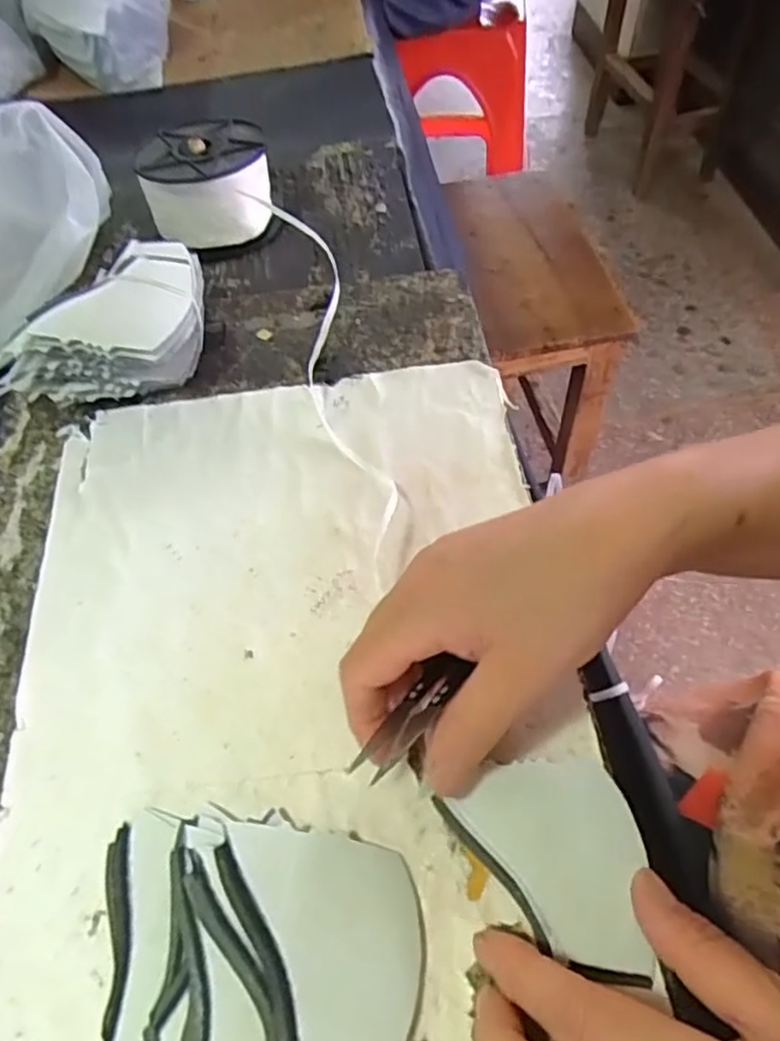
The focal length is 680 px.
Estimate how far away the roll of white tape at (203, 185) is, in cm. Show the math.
Edge pixels: (138, 180), (270, 180)
True size ≈ 9.5 cm
Size in pixels = 270 - 138 = 132 px
Distance = focal length · true size / size in pixels = 680 · 9.5 / 132 = 48.9 cm
